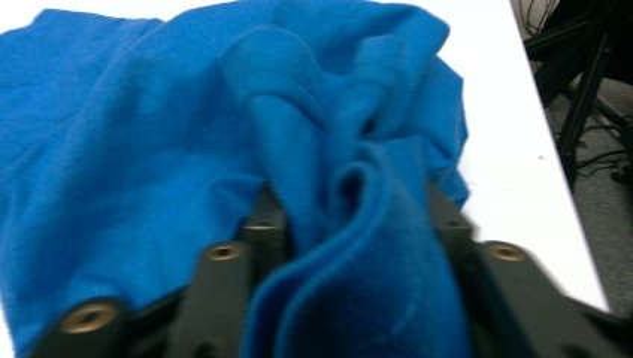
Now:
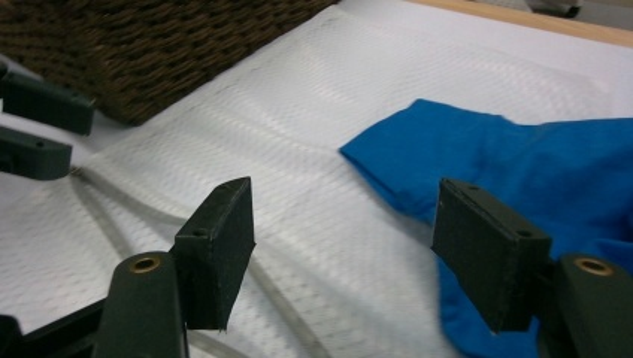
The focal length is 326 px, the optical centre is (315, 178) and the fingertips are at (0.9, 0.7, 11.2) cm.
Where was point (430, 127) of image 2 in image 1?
[52, 49]
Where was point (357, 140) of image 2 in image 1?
out of view
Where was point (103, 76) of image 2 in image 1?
out of view
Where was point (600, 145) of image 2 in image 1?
[219, 38]
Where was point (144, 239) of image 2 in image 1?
out of view
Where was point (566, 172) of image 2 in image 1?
[182, 83]
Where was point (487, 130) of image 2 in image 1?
[124, 40]
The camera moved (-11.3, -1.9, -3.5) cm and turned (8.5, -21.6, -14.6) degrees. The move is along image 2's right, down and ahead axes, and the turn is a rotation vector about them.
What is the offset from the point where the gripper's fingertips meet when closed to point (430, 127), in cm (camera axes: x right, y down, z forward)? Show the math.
Same point in image 1: (52, 49)
Lens distortion: small
With the camera's turn undone = (52, 49) rotated by (-8.5, 21.6, 14.6) degrees = (245, 84)
Parallax in x = 245 - 430 = -185 px
Pixels from centre = 245 - 315 = -70 px
Depth = (focal length * move right - pixels from centre * move ahead) / parallax = (326 * (-11.3) - (-70) * (-3.5)) / (-185) = (-3683.8 - 245) / (-185) = -3928.8 / (-185) = 21.2 cm
Right of the camera = (x - centre x) * depth / focal length = (430 - 315) * 21.2 / 326 = 7.5 cm
Down from the camera = (y - centre y) * depth / focal length = (127 - 178) * 21.2 / 326 = -3.3 cm
From the fingertips = (right, down, depth) - fingertips = (7.5, -3.3, 21.2) - (0.9, 0.7, 11.2) = (6.6, -4.0, 10.0) cm
Between the fingers? no
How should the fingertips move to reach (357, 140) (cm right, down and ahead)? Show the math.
Same point in image 1: out of view, so can't triangulate
Estimated depth ≈ 21.5 cm
Right of the camera = (x - centre x) * depth / focal length = (357 - 315) * 21.5 / 326 = 2.8 cm
Down from the camera = (y - centre y) * depth / focal length = (140 - 178) * 21.5 / 326 = -2.5 cm
From the fingertips = (right, down, depth) - fingertips = (2.8, -2.5, 21.5) - (0.9, 0.7, 11.2) = (1.9, -3.2, 10.3) cm
Between the fingers? no
